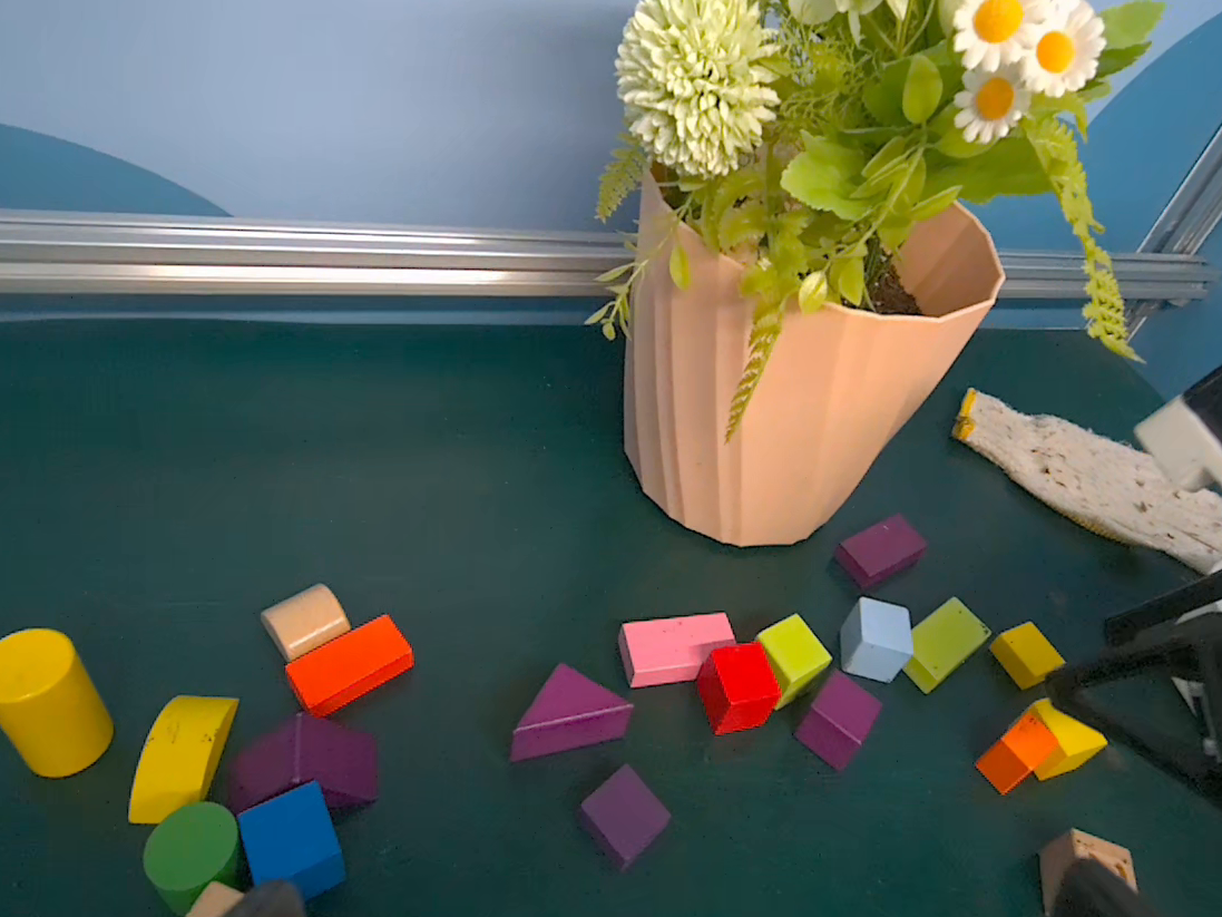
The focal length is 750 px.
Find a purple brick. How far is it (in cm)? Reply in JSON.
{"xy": [321, 753], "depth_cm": 30.5}
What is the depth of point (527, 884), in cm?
31.2
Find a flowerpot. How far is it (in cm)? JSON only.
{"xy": [759, 489], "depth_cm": 41.9}
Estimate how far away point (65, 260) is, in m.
0.416
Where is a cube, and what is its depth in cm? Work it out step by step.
Position in the image: (736, 684)
Edge pixels: (723, 648), (754, 726)
Size in pixels = sqrt((754 - 723)^2 + (726 - 648)^2) = 84 px
Physical size: about 4.0 cm
Distance = focal length * physical size / size in pixels = 750 * 4.0 / 84 = 35.7 cm
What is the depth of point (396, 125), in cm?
45.7
